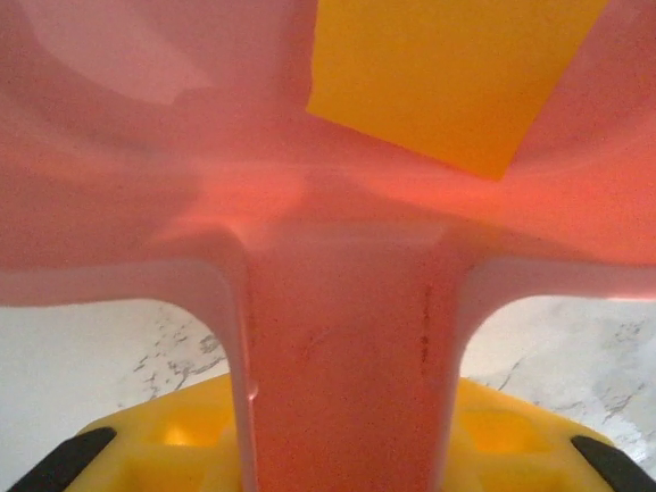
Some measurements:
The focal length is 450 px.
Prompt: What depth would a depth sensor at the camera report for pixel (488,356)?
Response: It's roughly 0.107 m from the lens.

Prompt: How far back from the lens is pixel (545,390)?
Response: Somewhere near 0.116 m.

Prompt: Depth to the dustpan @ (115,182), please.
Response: I'd estimate 0.071 m.

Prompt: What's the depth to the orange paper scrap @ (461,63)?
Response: 0.066 m from the camera.

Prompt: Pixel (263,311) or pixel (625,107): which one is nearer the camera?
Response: It's pixel (263,311).

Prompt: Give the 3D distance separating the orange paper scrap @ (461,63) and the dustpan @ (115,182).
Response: 0.057 m or so.

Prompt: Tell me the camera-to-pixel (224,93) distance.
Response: The camera is 0.072 m from pixel (224,93).

